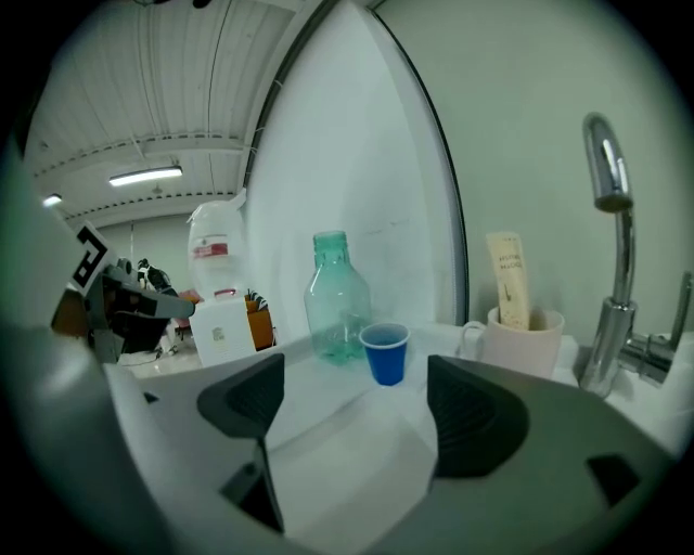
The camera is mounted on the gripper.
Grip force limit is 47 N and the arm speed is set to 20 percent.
Report the point-to-point distance between the cup at 385,352 and the point at 337,298. Report lengths in centimetres. Tell me briefly.
Estimated: 12.1 cm.
Pixel 471,153 to pixel 319,136, how far, in centimetres? Tell me briefly.
Roughly 51.9 cm.
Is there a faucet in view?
Yes, there is a shiny metal faucet on the right side.
Pixel 437,183 is how far from pixel 203,332, in centimetres? Tell me briefly.
Around 99.5 cm.
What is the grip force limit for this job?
47 N.
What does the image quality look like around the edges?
Dark corners and wide-angle distortion.
What's the depth of the cup at 385,352 in this frame, in centimetres? Tell me briefly.
20.3 cm or so.
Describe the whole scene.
A gripper with dark finger pads reaches over a white surface holding a clear green bottle, a small blue cup and a pale mug with a paper packet in it. A chrome faucet stands on the right against a pale wall. In the background on the left there is a room with a white ceiling, bright lights and some dark equipment.
